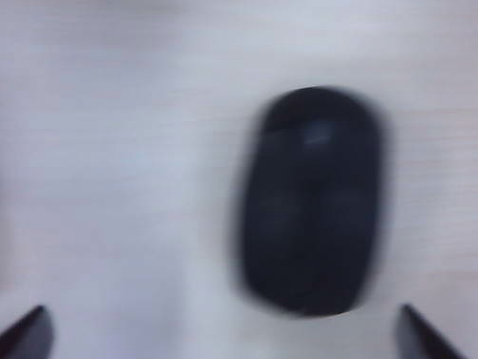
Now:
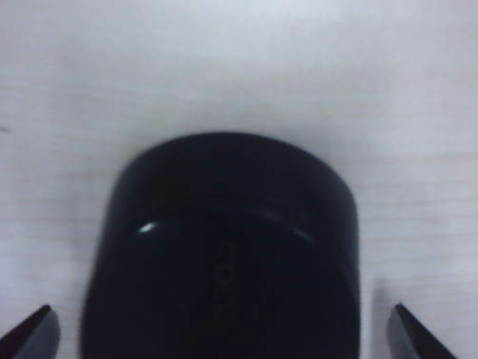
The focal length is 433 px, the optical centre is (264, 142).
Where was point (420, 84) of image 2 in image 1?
[423, 68]
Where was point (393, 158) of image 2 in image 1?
[408, 112]
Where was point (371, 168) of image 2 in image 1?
[394, 119]
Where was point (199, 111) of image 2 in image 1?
[293, 83]
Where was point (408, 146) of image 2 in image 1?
[417, 105]
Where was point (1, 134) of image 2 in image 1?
[184, 95]
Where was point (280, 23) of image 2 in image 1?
[341, 34]
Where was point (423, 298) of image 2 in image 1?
[429, 205]
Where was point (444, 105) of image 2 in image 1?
[438, 81]
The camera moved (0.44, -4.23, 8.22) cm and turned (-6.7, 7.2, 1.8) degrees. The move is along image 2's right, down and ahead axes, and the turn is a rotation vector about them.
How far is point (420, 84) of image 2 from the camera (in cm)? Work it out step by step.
Match in image 1: (423, 68)
Lens distortion: small
Without the rotation = (423, 68) rotated by (6.7, -7.2, -1.8) degrees = (364, 14)
Parallax in y = 14 - 84 = -70 px
Pixels from centre = 14 - 142 = -128 px
Depth = (focal length * move down - pixels from centre * move ahead) / parallax = (433 * (-4.23) - (-128) * 8.22) / (-70) = (-1831.59 - (-1052.16)) / (-70) = -779.43 / (-70) = 11.1 cm
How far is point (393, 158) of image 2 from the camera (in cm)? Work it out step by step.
Match in image 1: (408, 112)
Lens distortion: small
Without the rotation = (408, 112) rotated by (6.7, -7.2, -1.8) degrees = (350, 59)
Parallax in y = 59 - 158 = -99 px
Pixels from centre = 59 - 142 = -83 px
Depth = (focal length * move down - pixels from centre * move ahead) / parallax = (433 * (-4.23) - (-83) * 8.22) / (-99) = (-1831.59 - (-682.26)) / (-99) = -1149.33 / (-99) = 11.6 cm
